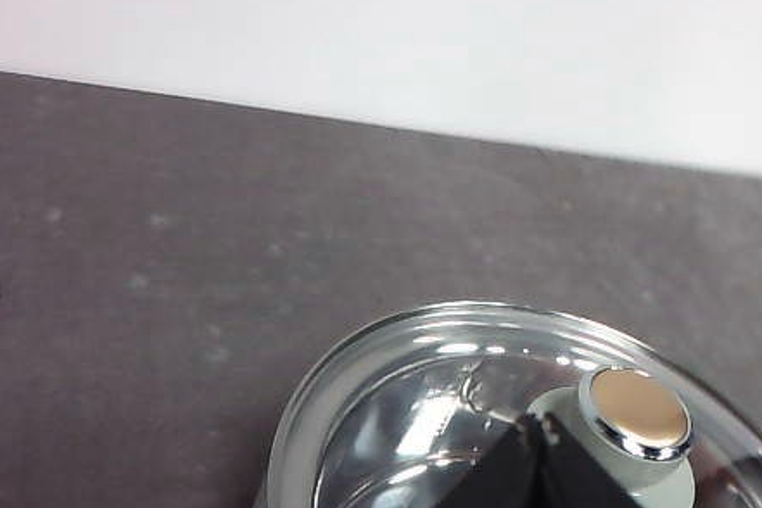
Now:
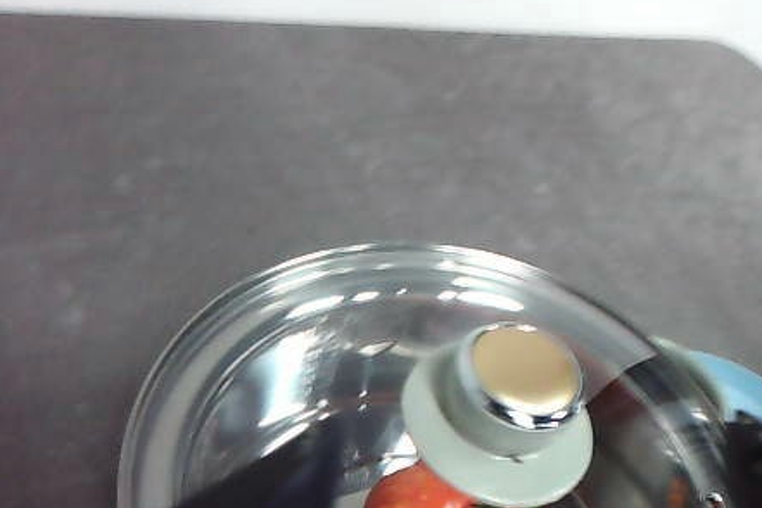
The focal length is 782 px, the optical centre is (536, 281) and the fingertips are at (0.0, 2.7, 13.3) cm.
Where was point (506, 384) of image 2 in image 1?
[621, 415]
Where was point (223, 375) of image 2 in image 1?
[366, 392]
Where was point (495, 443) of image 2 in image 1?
[609, 469]
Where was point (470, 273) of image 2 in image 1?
[586, 343]
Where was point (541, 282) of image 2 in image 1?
[650, 358]
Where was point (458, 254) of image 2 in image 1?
[577, 322]
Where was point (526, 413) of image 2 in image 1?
[636, 443]
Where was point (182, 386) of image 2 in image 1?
[331, 398]
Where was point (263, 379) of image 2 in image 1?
[398, 411]
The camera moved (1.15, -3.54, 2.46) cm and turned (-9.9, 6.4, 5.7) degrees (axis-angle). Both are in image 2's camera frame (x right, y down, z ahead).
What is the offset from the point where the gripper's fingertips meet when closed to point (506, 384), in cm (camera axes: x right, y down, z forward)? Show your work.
Match in image 1: (621, 415)
Lens distortion: small
Without the rotation = (621, 415) rotated by (9.9, -6.4, -5.7) degrees = (539, 274)
Disparity in y = 274 - 384 = -110 px
Pixels from centre = 274 - 281 = -7 px
Depth = (focal length * move down - pixels from centre * move ahead) / disparity = (782 * (-3.54) - (-7) * 2.46) / (-110) = (-2768.28 - (-17.22)) / (-110) = -2751.06 / (-110) = 25.0 cm
Right of the camera = (x - centre x) * depth / focal length = (506 - 536) * 25.0 / 782 = -1.0 cm
Down from the camera = (y - centre y) * depth / focal length = (384 - 281) * 25.0 / 782 = 3.3 cm
From the fingertips = (right, down, depth) - fingertips = (-1.0, 3.3, 25.0) - (0.0, 2.7, 13.3) = (-1.0, 0.6, 11.7) cm
If I closed now, would that point be between the fingertips? no
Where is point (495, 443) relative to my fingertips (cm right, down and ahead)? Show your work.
Match in image 1: (609, 469)
Lens distortion: small
Without the rotation = (609, 469) rotated by (9.9, -6.4, -5.7) degrees = (532, 326)
Disparity in y = 326 - 443 = -117 px
Pixels from centre = 326 - 281 = 45 px
Depth = (focal length * move down - pixels from centre * move ahead) / disparity = (782 * (-3.54) - 45 * 2.46) / (-117) = (-2768.28 - 110.7) / (-117) = -2878.98 / (-117) = 24.6 cm
Right of the camera = (x - centre x) * depth / focal length = (495 - 536) * 24.6 / 782 = -1.3 cm
Down from the camera = (y - centre y) * depth / focal length = (443 - 281) * 24.6 / 782 = 5.1 cm
From the fingertips = (right, down, depth) - fingertips = (-1.3, 5.1, 24.6) - (0.0, 2.7, 13.3) = (-1.3, 2.4, 11.3) cm
If I closed now, would that point be between the fingertips? no
